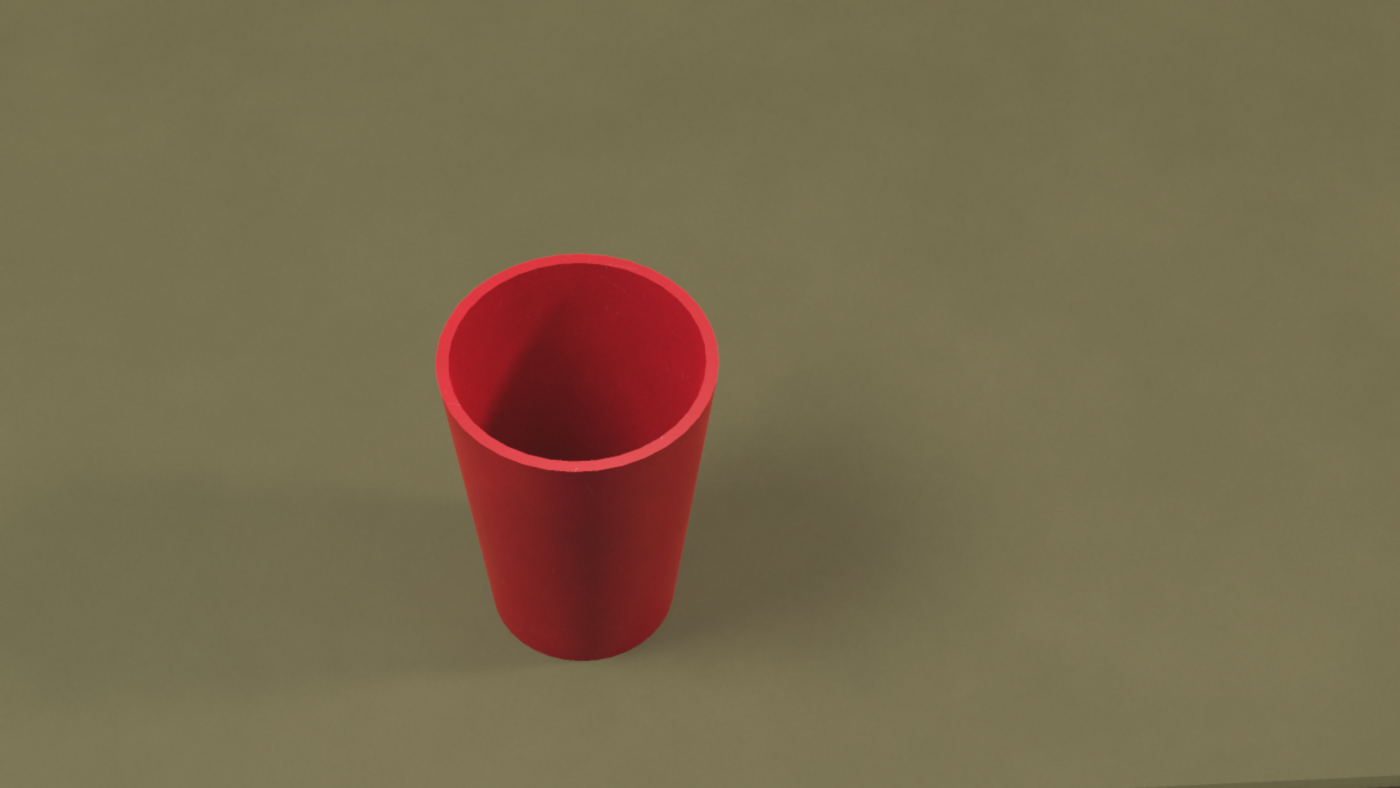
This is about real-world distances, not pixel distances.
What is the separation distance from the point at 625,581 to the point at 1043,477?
5.28 inches

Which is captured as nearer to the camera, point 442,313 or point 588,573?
point 588,573

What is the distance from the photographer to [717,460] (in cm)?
86.9

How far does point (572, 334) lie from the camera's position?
2.643 ft

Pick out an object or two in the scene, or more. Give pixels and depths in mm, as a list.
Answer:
- cup (573, 399): 822 mm

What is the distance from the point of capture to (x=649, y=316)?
79.4 centimetres

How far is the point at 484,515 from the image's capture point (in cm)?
78.6

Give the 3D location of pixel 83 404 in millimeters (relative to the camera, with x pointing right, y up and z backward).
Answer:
(-170, -3, -879)

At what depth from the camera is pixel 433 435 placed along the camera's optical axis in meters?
0.873

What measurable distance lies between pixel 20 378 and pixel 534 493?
196 millimetres

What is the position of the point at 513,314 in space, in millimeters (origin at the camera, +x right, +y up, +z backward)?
(-46, 20, -794)

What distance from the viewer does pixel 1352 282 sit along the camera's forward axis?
2.994 feet

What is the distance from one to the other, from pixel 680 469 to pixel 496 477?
45mm

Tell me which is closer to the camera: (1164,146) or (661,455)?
(661,455)

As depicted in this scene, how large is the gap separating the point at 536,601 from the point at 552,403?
5.3cm

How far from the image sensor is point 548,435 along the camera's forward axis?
0.829m

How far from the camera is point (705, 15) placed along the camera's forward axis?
0.978 metres

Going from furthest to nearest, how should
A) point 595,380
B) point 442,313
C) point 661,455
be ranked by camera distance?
point 442,313 > point 595,380 > point 661,455
